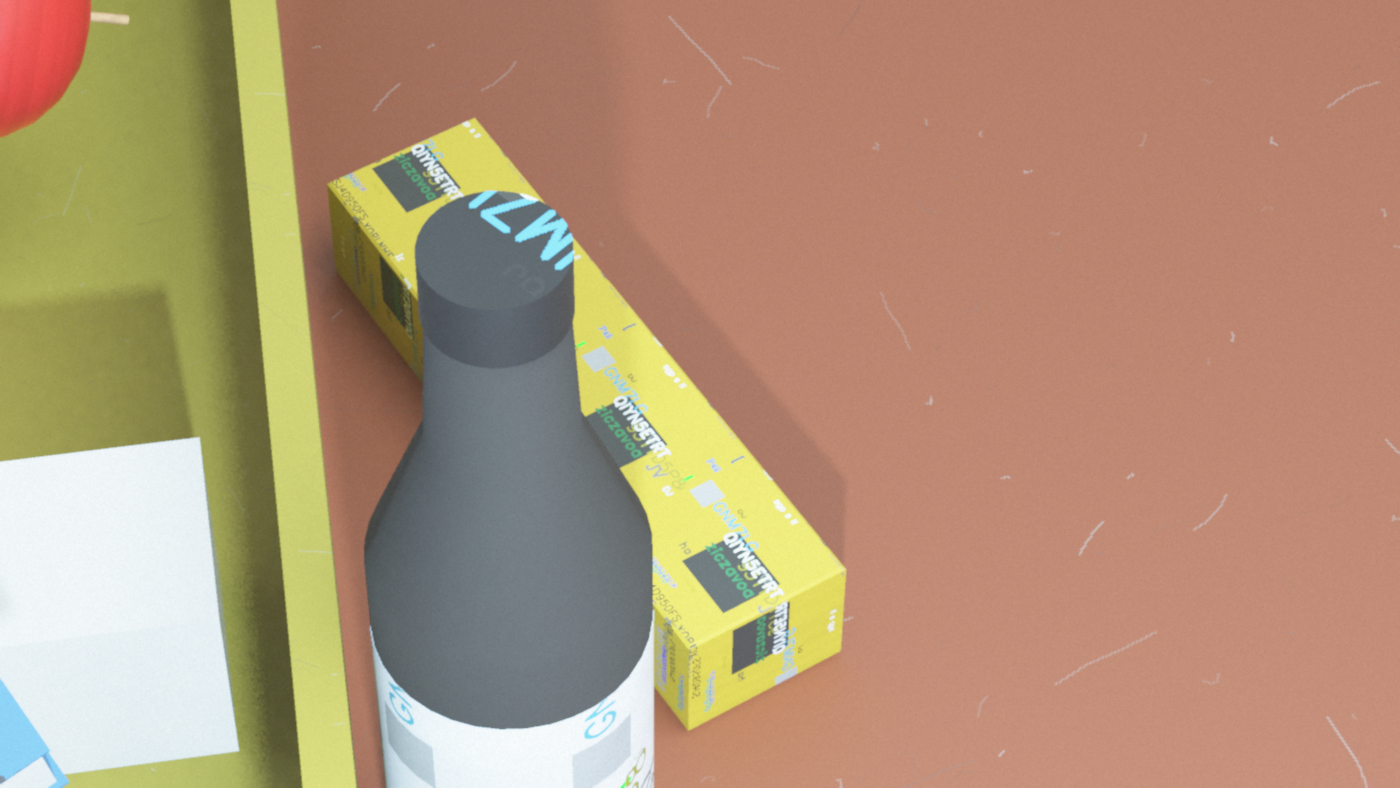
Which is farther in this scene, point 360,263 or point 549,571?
point 360,263

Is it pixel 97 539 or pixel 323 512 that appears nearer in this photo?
pixel 323 512

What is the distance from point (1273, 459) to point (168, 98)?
1.052 feet

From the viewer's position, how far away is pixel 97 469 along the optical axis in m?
0.90

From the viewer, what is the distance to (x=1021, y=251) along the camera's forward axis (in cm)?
102.0

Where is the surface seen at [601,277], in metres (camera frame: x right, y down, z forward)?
(-0.025, -0.030, 0.966)

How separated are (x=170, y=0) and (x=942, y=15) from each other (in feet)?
0.72

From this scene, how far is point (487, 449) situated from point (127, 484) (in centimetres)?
18.7

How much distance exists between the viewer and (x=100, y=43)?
106.2cm

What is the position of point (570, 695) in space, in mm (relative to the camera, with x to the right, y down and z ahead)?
(-27, 62, 777)

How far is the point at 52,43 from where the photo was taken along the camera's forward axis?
918 mm

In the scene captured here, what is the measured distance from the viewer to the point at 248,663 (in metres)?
0.93

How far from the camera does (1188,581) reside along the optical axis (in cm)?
95.0

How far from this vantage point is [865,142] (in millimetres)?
1045

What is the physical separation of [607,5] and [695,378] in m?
0.14

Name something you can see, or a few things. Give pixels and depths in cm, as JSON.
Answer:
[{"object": "bottle", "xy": [508, 533], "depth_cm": 74.7}]

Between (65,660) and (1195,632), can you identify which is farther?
(1195,632)

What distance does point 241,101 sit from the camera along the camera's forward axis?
88.7 centimetres
